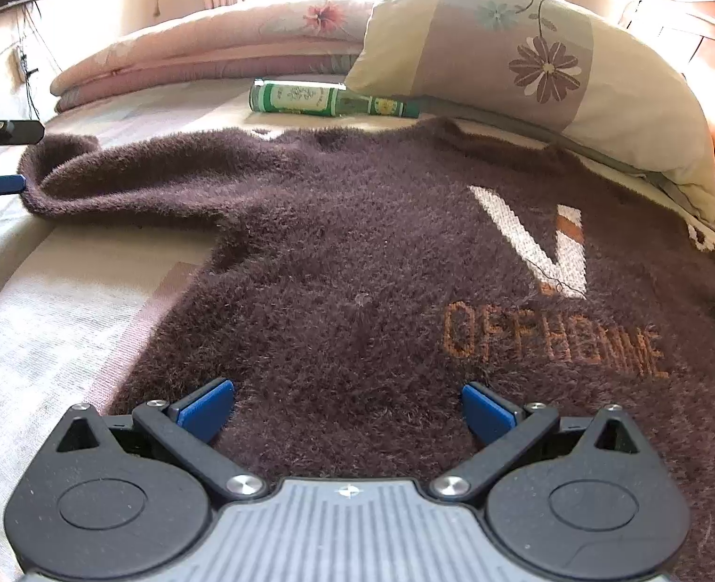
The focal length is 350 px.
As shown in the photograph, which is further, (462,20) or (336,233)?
(462,20)

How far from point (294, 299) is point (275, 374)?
0.044 m

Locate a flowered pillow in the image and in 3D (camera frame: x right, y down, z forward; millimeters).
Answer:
[526, 64], at (230, -307, 363)

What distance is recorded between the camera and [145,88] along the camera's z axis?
2.335 feet

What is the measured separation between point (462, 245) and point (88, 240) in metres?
0.286

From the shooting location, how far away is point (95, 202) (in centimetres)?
21.7

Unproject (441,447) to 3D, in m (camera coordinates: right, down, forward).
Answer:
(0.032, 0.059, 0.121)

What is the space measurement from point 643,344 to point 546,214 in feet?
0.431

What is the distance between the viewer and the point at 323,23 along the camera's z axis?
1.787ft

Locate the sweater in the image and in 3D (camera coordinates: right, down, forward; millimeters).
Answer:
(361,262), at (2, -16, 194)

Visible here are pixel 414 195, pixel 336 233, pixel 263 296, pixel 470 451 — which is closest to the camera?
pixel 470 451

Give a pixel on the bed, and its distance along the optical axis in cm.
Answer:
(69, 318), 17.0 cm

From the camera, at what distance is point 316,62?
63.6 centimetres

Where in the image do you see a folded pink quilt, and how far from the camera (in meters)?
(196,50), 0.631 meters

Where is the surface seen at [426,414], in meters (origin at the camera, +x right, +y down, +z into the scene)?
(0.027, 0.048, 0.131)

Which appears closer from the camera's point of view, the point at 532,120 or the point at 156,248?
the point at 156,248

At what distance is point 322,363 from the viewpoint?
0.146 m

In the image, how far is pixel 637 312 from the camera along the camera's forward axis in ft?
0.565

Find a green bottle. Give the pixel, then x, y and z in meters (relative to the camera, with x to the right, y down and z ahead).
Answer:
(324,100), at (-0.043, -0.255, 0.421)

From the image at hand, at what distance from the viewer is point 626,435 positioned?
0.063 metres

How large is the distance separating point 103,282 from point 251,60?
2.254 ft

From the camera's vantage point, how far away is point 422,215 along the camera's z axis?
0.232 metres
